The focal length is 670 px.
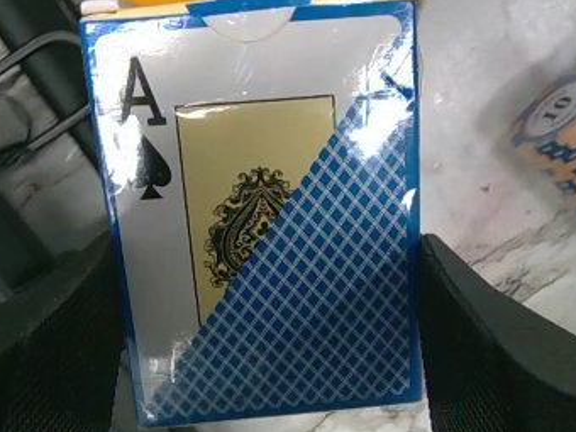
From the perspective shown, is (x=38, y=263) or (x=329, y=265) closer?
(x=329, y=265)

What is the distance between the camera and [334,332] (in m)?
0.144

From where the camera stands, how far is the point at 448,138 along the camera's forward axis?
251 mm

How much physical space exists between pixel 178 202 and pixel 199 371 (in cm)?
3.8

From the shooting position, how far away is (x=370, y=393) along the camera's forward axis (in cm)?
15.0

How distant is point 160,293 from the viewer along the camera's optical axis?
0.138 metres

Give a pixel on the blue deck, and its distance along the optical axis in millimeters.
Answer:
[265, 173], 132 millimeters

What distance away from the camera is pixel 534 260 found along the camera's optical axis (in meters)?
0.270

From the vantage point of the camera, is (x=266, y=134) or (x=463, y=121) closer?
(x=266, y=134)

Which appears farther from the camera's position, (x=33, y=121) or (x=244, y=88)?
(x=33, y=121)

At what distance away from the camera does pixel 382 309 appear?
5.64 inches

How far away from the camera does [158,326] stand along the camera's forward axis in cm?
14.2

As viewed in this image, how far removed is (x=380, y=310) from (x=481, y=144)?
0.132m

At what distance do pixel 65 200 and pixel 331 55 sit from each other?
0.149 meters

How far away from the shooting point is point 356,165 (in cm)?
13.3

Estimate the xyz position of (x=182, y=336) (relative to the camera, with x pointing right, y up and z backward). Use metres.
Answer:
(-0.022, -0.025, -0.143)

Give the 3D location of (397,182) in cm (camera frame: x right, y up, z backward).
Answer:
(2.2, 0.7, -13.4)

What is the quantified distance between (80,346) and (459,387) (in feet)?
0.161
